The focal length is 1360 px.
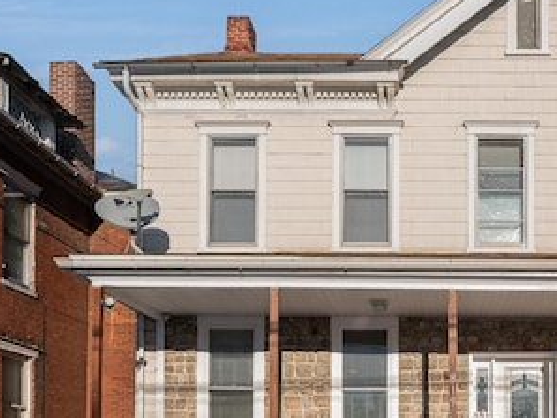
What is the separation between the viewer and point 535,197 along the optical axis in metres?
18.1

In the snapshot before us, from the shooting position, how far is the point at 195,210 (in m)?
18.4

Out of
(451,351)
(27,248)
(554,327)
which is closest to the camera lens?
(451,351)

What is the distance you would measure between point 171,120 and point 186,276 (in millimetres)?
3535

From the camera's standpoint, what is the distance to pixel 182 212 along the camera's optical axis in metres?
18.5

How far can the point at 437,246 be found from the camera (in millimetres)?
18099

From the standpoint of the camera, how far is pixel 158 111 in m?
18.7

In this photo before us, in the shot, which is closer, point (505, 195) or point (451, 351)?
point (451, 351)

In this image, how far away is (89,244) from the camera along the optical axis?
2487 cm

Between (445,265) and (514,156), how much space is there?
11.7 ft

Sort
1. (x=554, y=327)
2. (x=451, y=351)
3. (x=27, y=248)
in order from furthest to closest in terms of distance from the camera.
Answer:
(x=27, y=248), (x=554, y=327), (x=451, y=351)

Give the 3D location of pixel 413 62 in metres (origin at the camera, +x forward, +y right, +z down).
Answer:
(18.35, 1.83, -1.98)

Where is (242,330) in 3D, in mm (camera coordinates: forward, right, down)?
(18459, -483, 1657)

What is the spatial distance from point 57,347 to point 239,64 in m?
6.88

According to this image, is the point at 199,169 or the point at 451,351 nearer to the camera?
the point at 451,351

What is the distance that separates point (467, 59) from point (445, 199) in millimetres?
1960

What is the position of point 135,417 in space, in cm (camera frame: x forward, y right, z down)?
(1817, -190, 278)

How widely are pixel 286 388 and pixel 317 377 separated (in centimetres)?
45

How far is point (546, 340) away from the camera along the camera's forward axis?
59.4 feet

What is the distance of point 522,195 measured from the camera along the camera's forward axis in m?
18.2

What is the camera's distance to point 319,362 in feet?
59.8

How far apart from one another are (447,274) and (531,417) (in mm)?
3701

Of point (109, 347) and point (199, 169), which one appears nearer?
point (199, 169)
